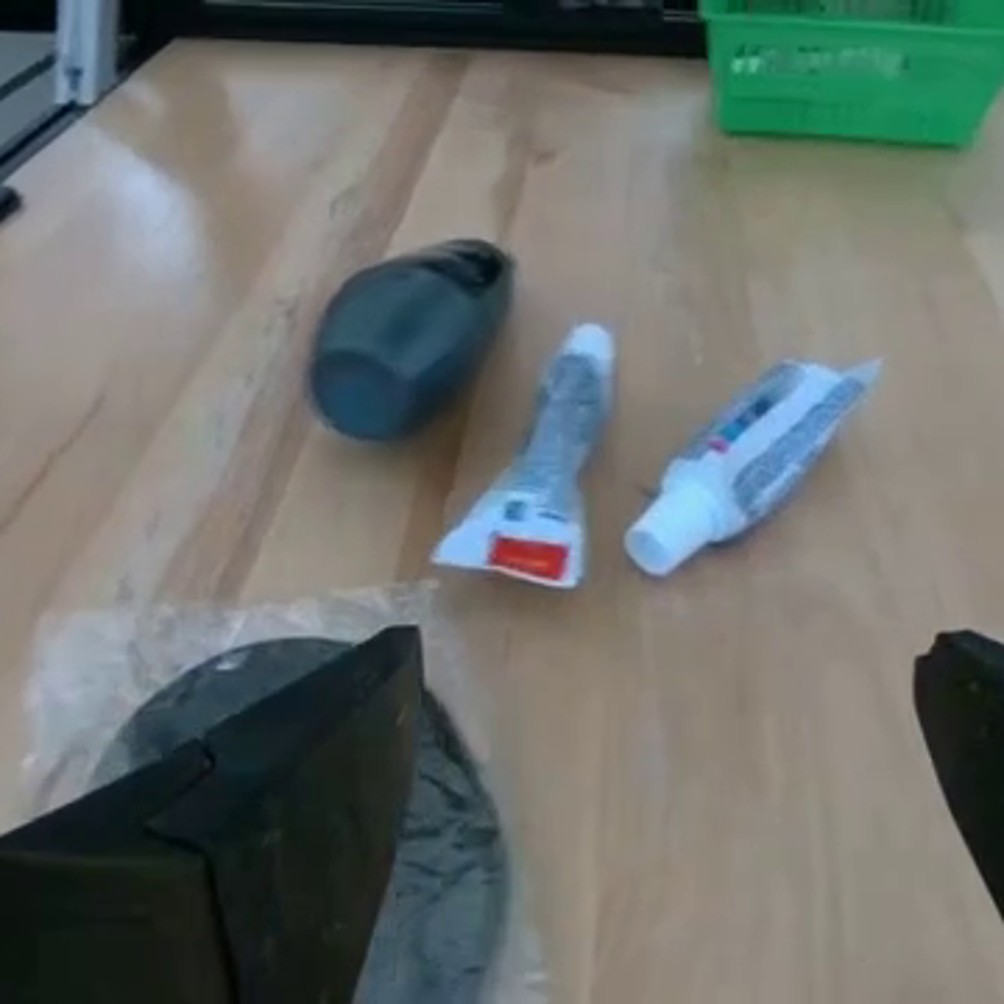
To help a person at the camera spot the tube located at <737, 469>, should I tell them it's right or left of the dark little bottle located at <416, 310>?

right

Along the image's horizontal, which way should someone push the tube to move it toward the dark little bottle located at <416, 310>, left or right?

left

